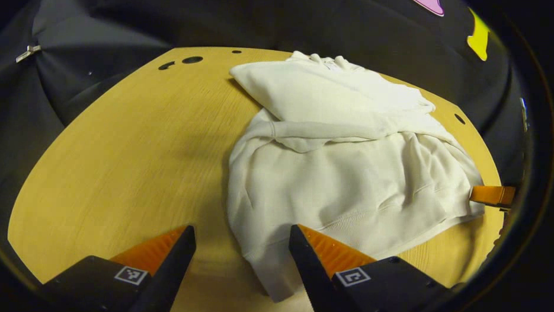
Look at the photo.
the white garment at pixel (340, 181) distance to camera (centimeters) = 18.5
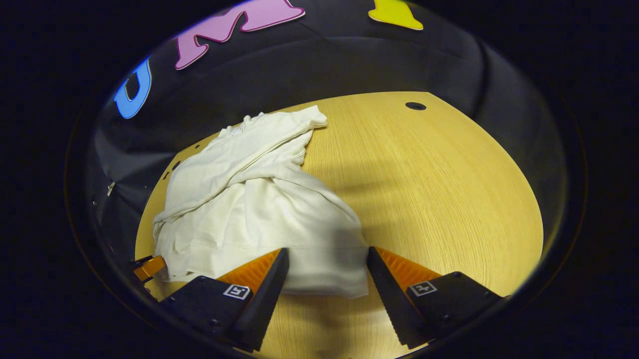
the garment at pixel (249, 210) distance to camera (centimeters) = 21.2
